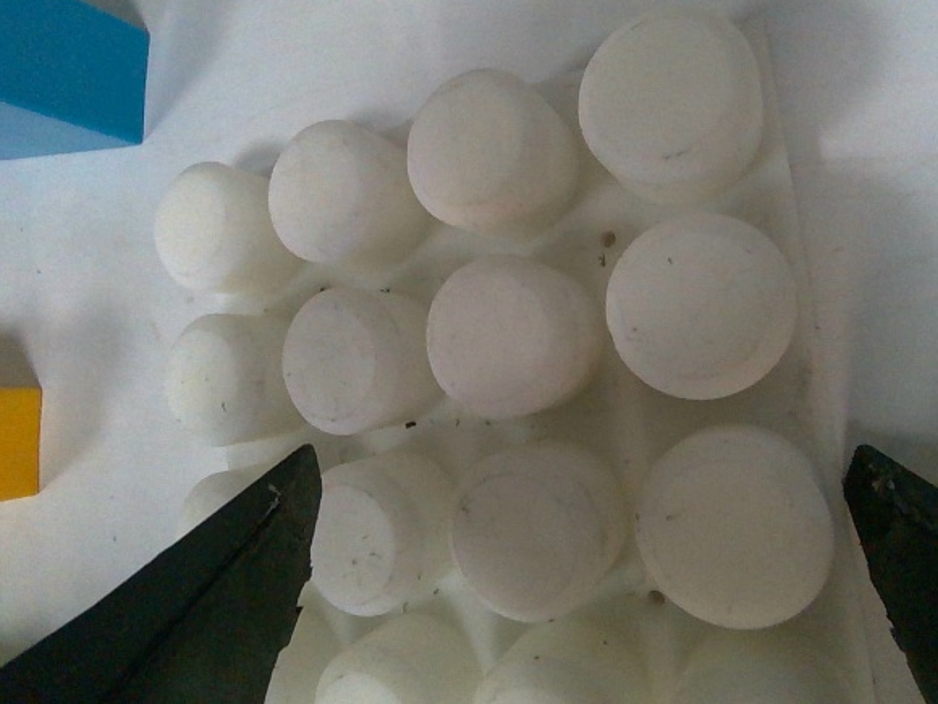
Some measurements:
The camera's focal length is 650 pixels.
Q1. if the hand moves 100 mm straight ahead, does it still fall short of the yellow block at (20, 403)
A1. nope

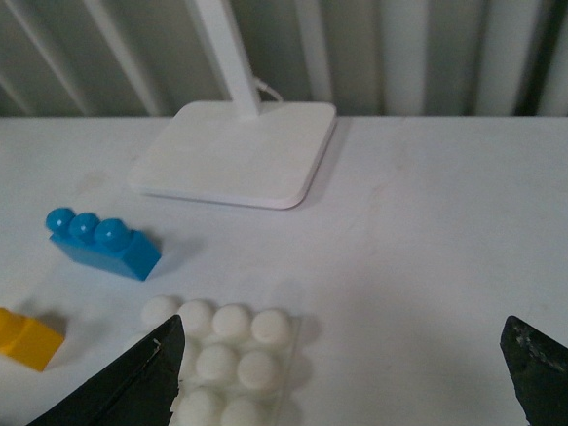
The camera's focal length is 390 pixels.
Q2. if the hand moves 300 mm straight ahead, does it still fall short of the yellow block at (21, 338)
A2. nope

